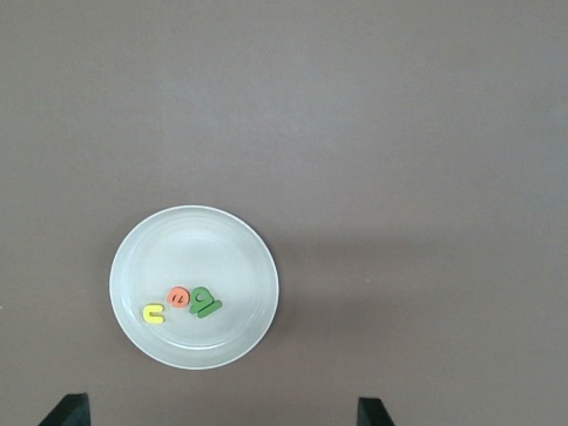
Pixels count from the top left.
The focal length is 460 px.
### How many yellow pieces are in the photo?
Just one

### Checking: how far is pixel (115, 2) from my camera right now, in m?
About 0.518 m.

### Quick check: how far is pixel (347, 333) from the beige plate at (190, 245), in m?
About 0.221 m.

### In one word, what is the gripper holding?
Nothing

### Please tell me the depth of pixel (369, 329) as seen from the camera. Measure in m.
About 0.559 m.

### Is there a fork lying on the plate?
No, there is no fork on the plate.

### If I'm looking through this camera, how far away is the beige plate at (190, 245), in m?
About 0.540 m.

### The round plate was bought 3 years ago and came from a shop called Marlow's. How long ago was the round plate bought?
3 years ago

